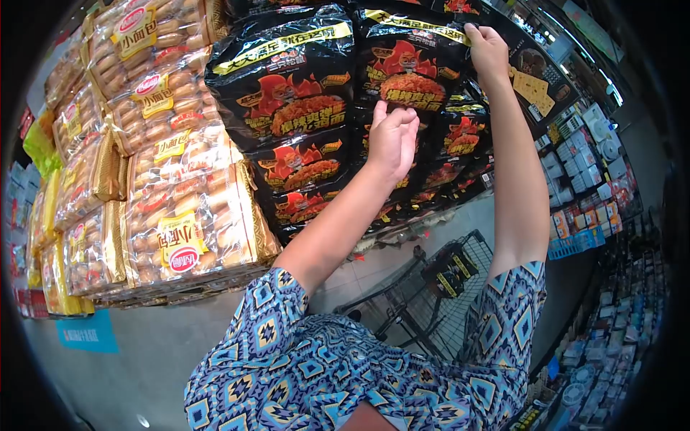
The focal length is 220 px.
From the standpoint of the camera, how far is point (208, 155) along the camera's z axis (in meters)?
0.411

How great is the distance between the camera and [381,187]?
31.5cm

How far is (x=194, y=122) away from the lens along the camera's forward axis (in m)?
0.394

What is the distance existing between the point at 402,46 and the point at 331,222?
0.294 meters

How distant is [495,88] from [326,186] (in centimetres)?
37.5

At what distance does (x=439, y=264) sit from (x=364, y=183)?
90.9 cm

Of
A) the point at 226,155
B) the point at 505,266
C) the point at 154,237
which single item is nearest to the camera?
the point at 505,266

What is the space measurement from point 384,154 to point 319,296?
1289 millimetres

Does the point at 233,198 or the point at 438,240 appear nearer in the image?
the point at 233,198

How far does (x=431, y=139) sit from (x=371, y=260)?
4.092ft

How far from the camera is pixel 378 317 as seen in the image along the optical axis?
4.925 feet

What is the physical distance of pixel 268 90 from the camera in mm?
238

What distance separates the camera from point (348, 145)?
41.9cm

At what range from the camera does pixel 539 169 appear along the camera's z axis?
0.677ft

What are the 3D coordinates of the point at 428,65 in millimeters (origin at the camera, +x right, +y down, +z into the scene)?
(136, -237, 272)

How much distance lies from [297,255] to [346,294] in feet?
3.981

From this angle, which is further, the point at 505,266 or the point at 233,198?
the point at 233,198

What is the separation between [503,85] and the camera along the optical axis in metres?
0.210

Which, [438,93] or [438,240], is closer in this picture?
[438,93]

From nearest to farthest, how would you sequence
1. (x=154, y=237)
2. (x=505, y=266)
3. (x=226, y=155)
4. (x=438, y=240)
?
1. (x=505, y=266)
2. (x=154, y=237)
3. (x=226, y=155)
4. (x=438, y=240)

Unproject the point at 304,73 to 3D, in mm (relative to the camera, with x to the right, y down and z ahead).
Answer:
(-47, -178, 234)

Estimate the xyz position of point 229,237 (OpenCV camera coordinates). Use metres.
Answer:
(-0.197, 0.039, 0.349)

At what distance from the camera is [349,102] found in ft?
1.039
